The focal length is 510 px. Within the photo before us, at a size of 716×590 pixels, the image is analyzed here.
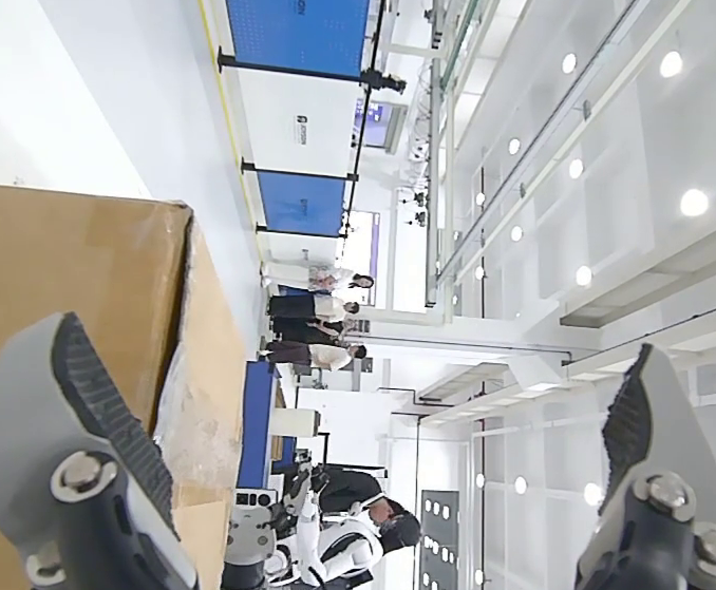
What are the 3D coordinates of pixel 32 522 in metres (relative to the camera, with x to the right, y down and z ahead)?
(-0.049, 0.034, 0.074)

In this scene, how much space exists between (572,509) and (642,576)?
712.9 centimetres

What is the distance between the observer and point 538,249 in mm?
6836

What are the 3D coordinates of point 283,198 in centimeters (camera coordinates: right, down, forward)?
(-77.7, -100.3, 543.4)

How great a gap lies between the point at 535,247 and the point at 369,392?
3.48 metres

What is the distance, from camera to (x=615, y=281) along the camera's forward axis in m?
5.26

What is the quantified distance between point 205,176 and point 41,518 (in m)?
3.82

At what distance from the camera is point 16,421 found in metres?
0.08

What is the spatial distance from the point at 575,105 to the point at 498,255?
8.746 ft

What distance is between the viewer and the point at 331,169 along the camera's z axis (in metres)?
4.92

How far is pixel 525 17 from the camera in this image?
6377 mm

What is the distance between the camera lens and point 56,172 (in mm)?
443

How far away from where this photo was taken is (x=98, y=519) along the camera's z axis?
71 mm

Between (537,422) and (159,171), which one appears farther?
(537,422)

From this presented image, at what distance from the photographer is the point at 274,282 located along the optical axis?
22.631 ft

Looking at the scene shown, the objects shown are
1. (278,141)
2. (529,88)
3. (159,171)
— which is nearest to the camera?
(159,171)

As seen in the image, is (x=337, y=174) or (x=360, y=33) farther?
(x=337, y=174)

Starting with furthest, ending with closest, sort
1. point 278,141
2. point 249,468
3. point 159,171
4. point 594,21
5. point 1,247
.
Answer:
point 594,21
point 278,141
point 159,171
point 249,468
point 1,247

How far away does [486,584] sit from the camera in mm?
7497

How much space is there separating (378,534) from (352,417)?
17.894ft

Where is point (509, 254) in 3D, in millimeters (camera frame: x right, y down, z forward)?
(2269, -598, 7530)

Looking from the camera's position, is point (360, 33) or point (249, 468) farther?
point (360, 33)

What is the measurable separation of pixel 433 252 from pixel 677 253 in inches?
145.16
